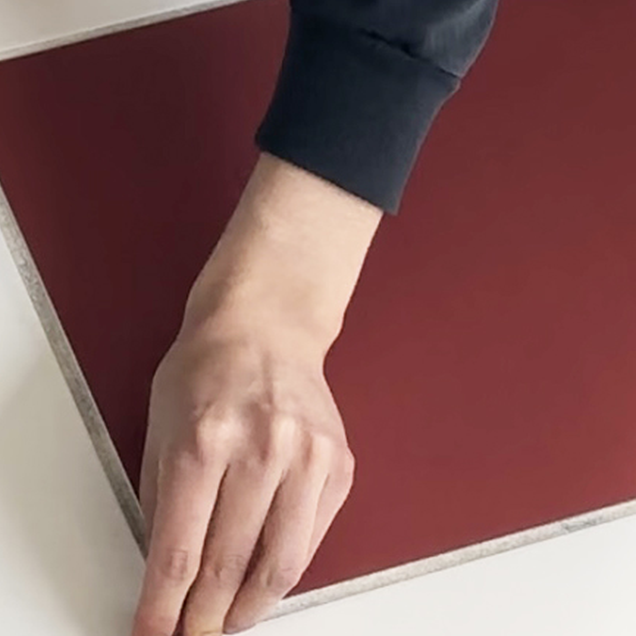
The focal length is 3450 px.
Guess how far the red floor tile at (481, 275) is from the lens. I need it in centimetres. 159.8 centimetres
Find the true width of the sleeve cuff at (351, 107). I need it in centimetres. 7.2 centimetres
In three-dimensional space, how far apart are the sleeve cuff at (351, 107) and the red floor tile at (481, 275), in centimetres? 17.8 centimetres
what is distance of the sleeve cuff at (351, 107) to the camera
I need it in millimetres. 1439 millimetres
